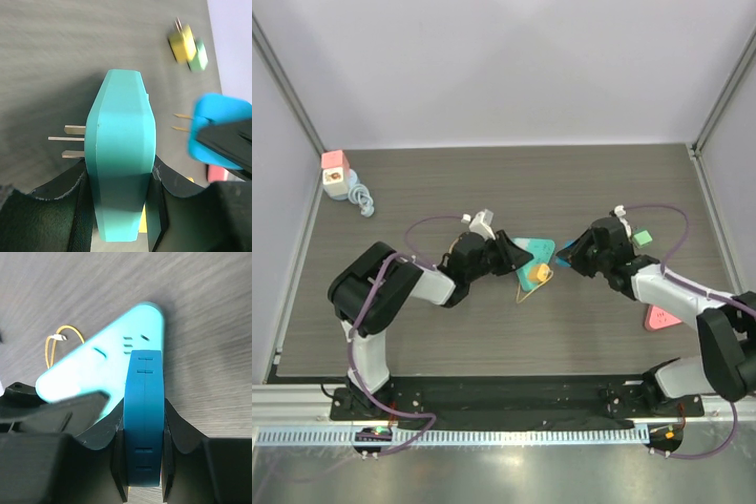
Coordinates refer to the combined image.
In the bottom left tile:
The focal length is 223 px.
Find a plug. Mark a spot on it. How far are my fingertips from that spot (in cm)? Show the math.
Where the fingertips would meet: at (146, 402), depth ≈ 14.9 cm
Plug: at (143, 381), depth ≈ 10.0 cm
Ahead = object depth − fingertip depth = 10.0 − 14.9 = -4.9 cm
Right of the fingertips ≈ 0.0 cm
Down from the fingertips ≈ -1.5 cm
Total distance = √(ahead² + right² + down²) = √((-4.9)² + 0.0² + (-1.5)²) = 5.1 cm
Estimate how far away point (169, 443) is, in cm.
9.0
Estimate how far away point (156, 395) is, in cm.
9.5
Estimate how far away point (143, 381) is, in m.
0.100
